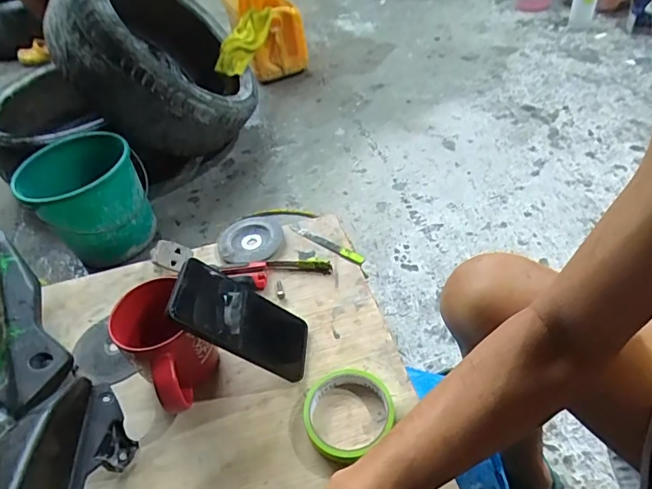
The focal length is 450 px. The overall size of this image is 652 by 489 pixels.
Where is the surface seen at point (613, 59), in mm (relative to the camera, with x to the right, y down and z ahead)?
(957, -616, 1509)

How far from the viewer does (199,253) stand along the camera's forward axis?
2.122 feet

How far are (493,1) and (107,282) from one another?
195.0 centimetres

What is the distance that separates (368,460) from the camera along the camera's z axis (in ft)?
1.09

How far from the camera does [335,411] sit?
0.47 metres

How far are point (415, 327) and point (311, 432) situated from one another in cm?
55.7

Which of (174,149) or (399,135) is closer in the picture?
(174,149)

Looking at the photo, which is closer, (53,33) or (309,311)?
(309,311)

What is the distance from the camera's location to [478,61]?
1.62m

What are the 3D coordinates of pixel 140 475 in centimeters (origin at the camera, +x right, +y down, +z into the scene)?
(-18.2, 22.6, 44.3)

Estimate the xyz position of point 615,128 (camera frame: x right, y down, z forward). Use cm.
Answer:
(81.9, -32.8, 128.4)

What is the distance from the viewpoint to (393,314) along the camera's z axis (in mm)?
986

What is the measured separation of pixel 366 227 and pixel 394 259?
0.406ft

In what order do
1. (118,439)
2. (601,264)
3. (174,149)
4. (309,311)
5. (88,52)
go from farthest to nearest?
(174,149)
(88,52)
(309,311)
(118,439)
(601,264)

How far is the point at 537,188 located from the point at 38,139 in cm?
131.3

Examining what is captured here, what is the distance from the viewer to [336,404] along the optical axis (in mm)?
474

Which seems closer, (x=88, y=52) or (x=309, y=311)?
(x=309, y=311)

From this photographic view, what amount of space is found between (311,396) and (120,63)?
1.01 meters

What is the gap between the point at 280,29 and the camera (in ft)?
5.32

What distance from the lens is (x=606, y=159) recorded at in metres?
1.21

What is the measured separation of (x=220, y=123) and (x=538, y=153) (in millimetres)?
893

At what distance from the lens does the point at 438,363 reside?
0.90 meters

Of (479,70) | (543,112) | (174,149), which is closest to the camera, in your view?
(174,149)
